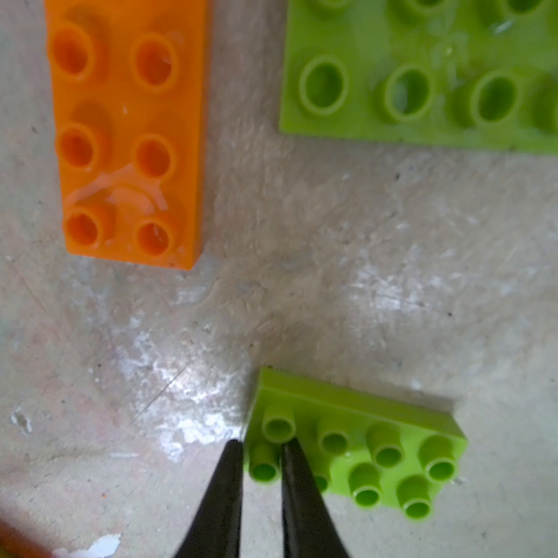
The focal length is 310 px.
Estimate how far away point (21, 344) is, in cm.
9.9
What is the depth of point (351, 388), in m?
0.099
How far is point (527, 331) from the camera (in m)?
0.089
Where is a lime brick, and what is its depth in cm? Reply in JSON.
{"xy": [371, 459], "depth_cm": 9.5}
